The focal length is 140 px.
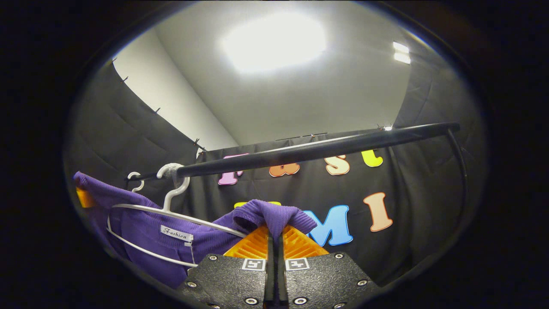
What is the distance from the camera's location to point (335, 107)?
224.7 centimetres

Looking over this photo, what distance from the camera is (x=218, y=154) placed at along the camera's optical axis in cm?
122.3

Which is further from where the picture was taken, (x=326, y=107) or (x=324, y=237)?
(x=326, y=107)

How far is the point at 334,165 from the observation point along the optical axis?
0.916 meters

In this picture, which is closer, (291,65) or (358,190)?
(358,190)

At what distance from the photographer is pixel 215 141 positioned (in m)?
2.606

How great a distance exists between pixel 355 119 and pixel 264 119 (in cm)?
190.5

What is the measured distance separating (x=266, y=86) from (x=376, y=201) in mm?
2248

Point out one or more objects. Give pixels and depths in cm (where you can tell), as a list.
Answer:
- purple sweater (150, 240)
- rail (317, 149): 12.6 cm
- white hanger (167, 203)

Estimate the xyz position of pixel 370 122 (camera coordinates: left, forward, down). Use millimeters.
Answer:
(-2115, 2423, -891)

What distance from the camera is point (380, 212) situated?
1.892 ft

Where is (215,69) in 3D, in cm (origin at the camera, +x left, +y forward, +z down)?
(96.3, 162.9, -161.4)

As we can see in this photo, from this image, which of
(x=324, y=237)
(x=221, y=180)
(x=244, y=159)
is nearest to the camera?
(x=244, y=159)

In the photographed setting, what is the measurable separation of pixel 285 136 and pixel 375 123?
2.182 meters

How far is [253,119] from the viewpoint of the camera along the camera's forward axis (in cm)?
264.1

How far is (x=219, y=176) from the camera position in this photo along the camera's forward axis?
1.035m

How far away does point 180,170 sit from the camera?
170mm

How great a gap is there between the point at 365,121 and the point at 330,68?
1533 mm
